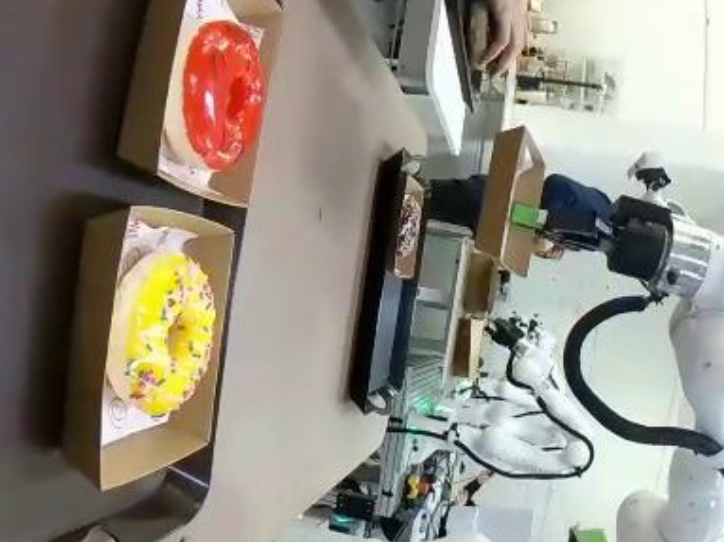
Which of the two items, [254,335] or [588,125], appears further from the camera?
[588,125]

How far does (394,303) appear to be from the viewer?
1.096 meters

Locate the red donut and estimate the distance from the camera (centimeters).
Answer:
(224, 91), 39.9 centimeters

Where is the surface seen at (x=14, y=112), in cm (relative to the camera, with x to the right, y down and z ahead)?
(-15.7, -7.4, 27.9)

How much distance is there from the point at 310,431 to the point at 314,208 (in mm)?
271

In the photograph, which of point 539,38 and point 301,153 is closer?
point 301,153

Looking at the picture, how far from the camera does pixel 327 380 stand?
86.6 centimetres

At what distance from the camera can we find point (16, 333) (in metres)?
0.299

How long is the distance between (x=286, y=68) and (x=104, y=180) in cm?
29.6

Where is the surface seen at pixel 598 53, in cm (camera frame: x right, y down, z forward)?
(177.7, -168.8, 486.2)

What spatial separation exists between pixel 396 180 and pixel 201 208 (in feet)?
1.756

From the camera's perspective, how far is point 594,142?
472.6 centimetres

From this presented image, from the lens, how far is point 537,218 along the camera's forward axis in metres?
0.740

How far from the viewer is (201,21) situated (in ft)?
1.304

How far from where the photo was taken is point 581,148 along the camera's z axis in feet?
15.523

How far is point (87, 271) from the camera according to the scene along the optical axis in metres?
0.334

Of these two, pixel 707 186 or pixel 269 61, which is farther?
pixel 707 186

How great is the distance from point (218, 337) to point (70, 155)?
171 millimetres
